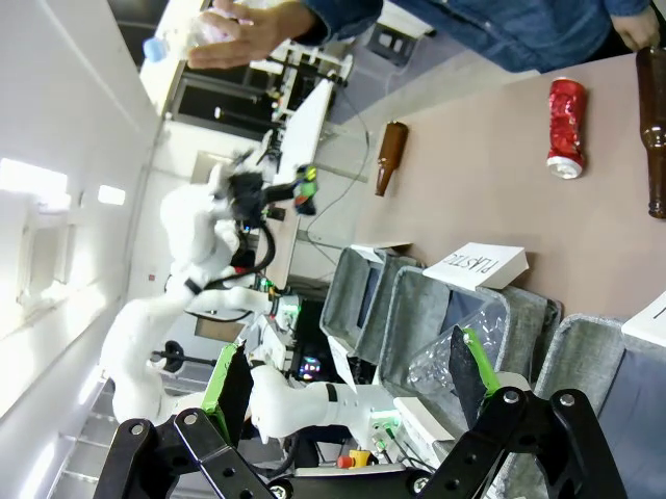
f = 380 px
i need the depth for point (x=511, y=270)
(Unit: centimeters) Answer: around 44.7 centimeters
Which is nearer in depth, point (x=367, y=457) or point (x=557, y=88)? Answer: point (x=557, y=88)
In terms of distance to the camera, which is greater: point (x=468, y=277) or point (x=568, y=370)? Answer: point (x=468, y=277)
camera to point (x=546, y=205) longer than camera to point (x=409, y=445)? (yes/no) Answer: no
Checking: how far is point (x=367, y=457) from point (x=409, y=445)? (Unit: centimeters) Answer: around 23.0 centimeters
